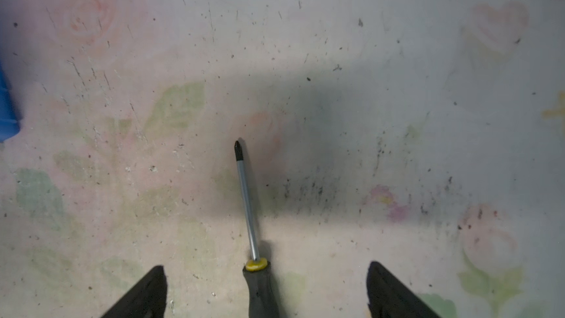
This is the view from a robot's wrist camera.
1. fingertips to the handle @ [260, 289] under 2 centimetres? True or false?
False
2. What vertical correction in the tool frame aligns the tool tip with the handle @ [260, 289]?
Down by 4.7 centimetres
